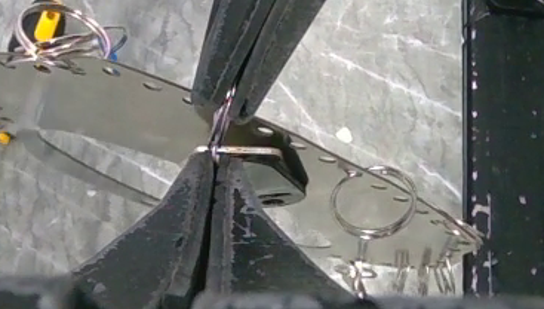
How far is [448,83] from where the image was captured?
0.417m

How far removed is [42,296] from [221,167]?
0.099 metres

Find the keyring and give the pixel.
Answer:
[220,131]

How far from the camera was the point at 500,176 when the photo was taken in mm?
392

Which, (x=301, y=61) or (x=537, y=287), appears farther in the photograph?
(x=301, y=61)

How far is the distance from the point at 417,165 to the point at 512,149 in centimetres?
5.9

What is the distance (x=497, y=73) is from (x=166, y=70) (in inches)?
8.51

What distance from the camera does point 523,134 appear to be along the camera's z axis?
0.400m

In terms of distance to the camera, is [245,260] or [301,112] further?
[301,112]

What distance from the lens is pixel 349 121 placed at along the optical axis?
409 millimetres

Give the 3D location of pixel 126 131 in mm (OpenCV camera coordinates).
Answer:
(-35, -6, 153)

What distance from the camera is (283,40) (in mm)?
119

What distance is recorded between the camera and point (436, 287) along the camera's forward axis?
371 mm

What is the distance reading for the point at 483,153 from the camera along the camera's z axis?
0.397 metres

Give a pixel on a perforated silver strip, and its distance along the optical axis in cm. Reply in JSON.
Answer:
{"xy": [122, 107], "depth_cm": 14.8}

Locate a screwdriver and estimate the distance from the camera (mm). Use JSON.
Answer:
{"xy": [45, 23], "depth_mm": 408}

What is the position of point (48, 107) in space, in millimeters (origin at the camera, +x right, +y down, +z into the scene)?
(-54, -11, 151)

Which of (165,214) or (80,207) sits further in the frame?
(80,207)

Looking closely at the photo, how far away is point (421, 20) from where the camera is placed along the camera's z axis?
17.11 inches

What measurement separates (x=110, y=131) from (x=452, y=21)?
0.334 meters
